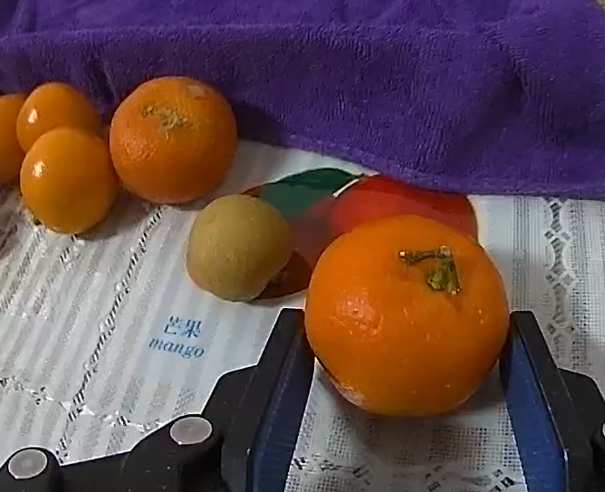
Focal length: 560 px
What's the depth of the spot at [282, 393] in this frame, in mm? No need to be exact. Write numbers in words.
ninety-four millimetres
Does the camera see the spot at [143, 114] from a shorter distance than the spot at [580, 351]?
no
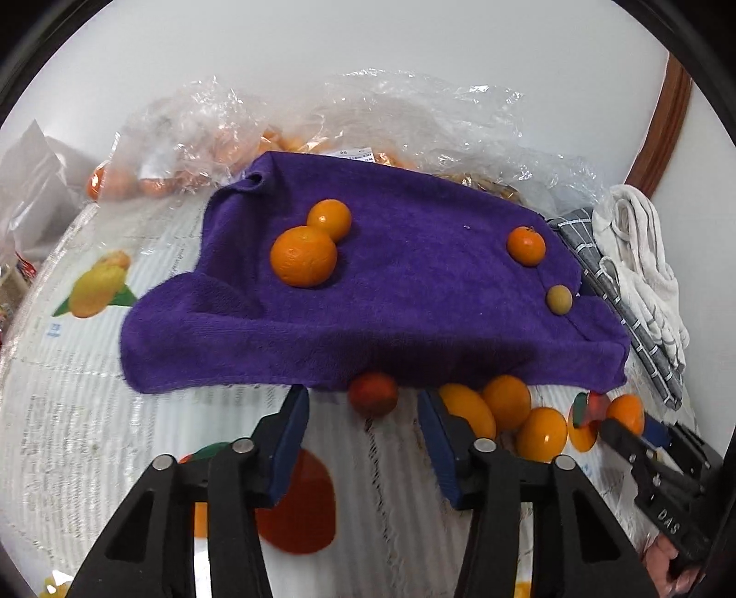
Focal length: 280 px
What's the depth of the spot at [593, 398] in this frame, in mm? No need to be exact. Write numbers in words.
one hundred seventy-two millimetres
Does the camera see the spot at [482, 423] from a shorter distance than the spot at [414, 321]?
yes
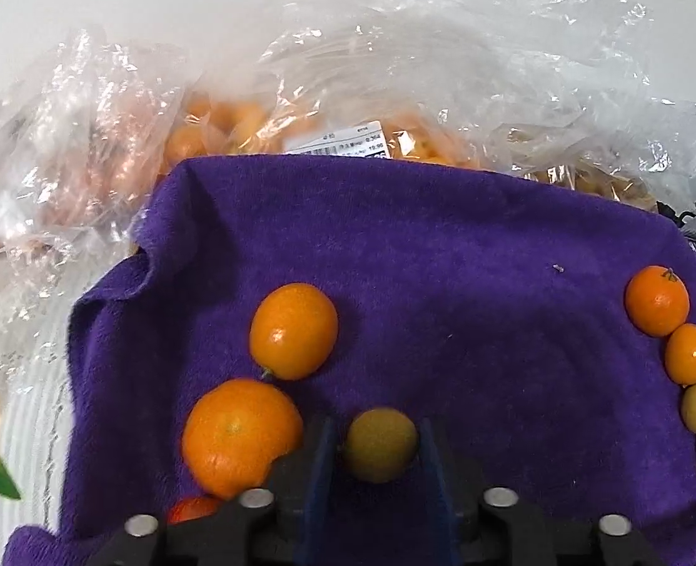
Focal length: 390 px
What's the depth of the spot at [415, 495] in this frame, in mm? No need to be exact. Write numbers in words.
one hundred eighteen millimetres
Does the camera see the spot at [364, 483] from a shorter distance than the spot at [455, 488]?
no
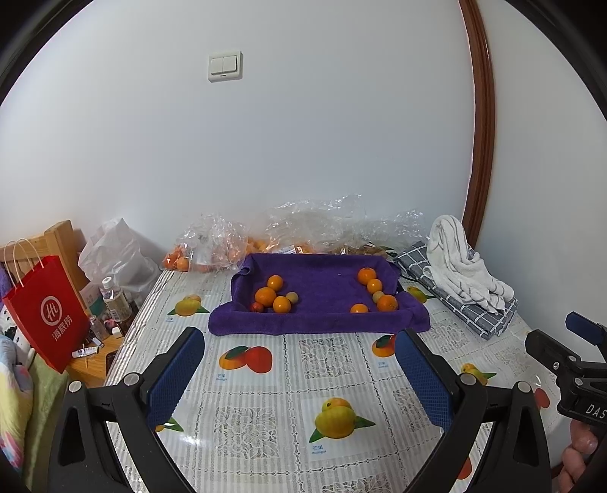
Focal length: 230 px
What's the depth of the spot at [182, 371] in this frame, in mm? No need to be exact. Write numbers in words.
eighty-three millimetres
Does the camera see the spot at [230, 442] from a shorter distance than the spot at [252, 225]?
yes
